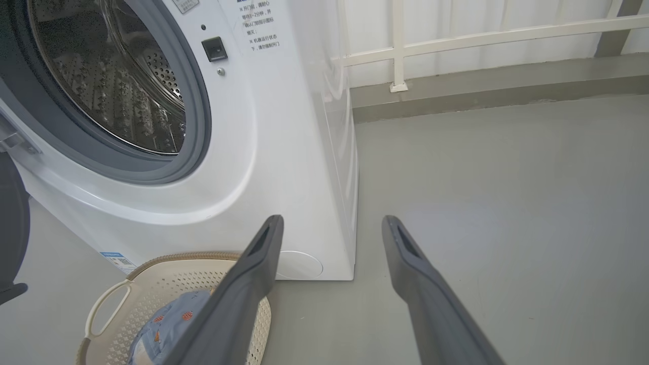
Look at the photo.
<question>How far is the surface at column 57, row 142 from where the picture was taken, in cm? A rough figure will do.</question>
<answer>37</answer>
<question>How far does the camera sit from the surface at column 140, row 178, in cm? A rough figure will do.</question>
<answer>40</answer>
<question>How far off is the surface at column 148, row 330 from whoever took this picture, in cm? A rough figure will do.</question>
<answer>40</answer>
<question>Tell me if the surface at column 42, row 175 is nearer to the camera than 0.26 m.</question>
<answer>No</answer>
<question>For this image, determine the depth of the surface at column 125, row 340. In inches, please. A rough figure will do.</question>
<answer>17</answer>
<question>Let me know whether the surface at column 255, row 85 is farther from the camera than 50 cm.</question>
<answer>No</answer>
